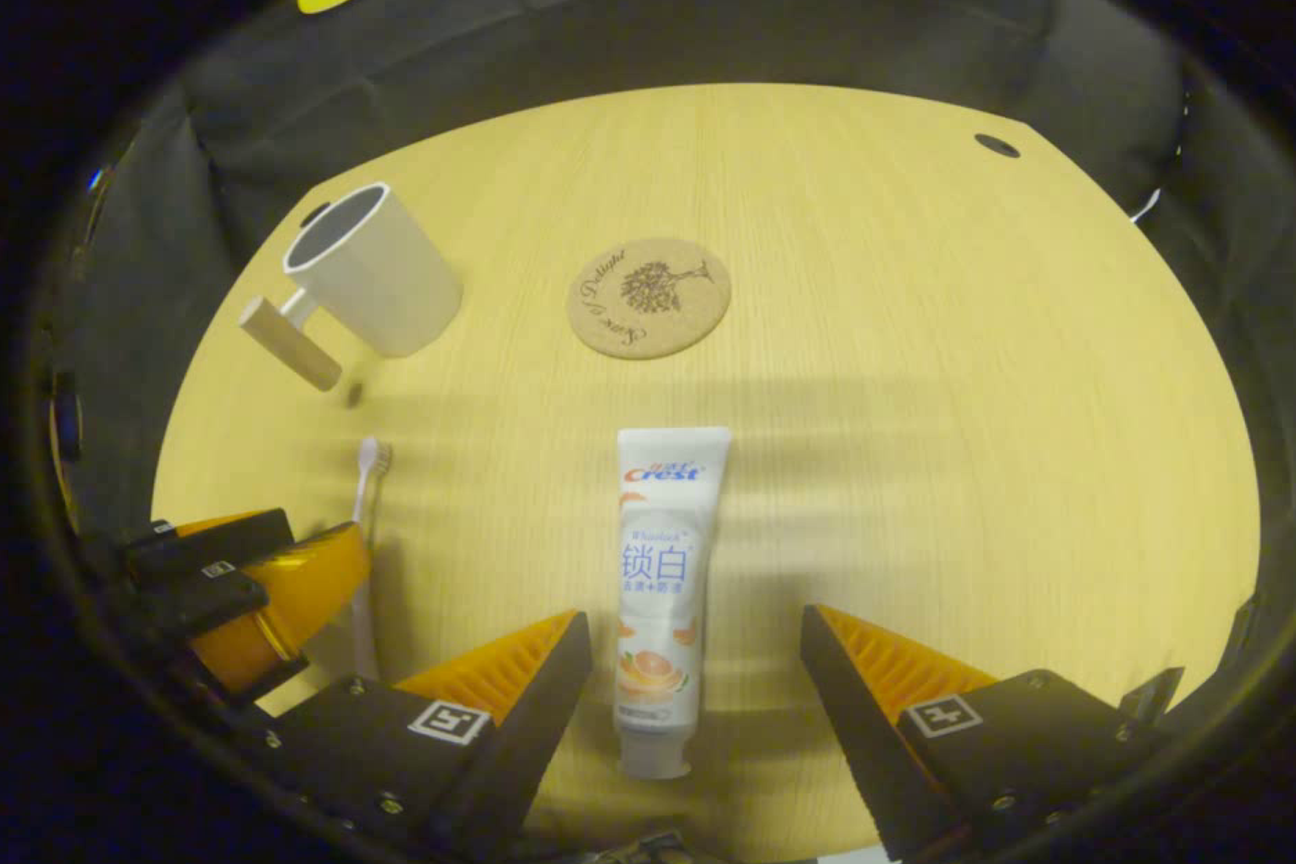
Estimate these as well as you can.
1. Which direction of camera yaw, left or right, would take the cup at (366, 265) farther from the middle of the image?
right
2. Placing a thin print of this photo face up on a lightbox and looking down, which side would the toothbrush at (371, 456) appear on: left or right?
left
